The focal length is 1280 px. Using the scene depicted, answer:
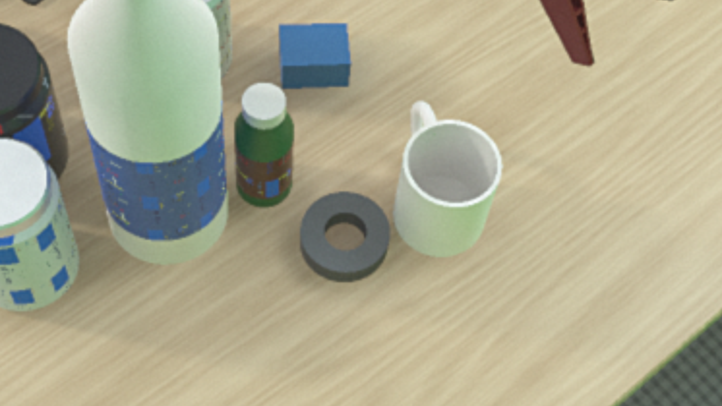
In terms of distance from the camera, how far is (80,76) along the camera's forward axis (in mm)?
776

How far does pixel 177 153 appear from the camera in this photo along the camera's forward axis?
832 mm

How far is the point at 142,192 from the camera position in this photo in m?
0.871

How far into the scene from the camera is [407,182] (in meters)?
0.926

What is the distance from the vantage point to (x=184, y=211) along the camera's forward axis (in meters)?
0.904

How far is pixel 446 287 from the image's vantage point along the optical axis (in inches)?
38.46

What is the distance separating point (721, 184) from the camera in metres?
1.034

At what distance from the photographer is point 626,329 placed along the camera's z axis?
3.180 feet
